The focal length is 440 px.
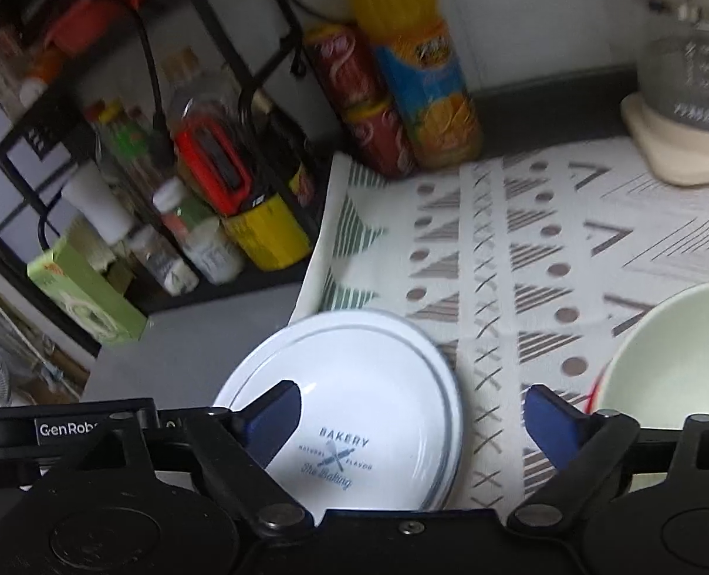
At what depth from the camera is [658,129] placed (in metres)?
0.317

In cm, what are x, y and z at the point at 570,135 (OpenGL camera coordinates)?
(22.7, 16.5, -40.7)

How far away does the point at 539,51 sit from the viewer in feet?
1.361

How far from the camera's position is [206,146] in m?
0.358

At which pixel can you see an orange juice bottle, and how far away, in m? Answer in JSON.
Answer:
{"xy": [411, 50], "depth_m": 0.363}

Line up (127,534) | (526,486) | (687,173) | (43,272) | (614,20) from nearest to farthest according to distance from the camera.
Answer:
1. (127,534)
2. (526,486)
3. (687,173)
4. (614,20)
5. (43,272)

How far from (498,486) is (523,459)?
2.3 cm

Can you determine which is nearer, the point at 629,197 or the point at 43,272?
the point at 629,197

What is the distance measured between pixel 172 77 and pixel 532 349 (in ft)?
1.211

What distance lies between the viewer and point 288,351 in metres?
0.331

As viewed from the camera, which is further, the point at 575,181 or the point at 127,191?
the point at 127,191

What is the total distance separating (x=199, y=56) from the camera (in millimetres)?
465

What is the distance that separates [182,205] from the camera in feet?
1.444

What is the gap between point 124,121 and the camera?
413 millimetres

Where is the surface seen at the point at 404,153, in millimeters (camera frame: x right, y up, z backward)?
(55, 154, -483)

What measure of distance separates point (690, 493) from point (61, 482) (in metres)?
0.105

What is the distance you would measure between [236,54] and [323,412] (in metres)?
0.293

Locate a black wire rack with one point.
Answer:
[44, 130]

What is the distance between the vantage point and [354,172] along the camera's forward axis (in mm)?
449
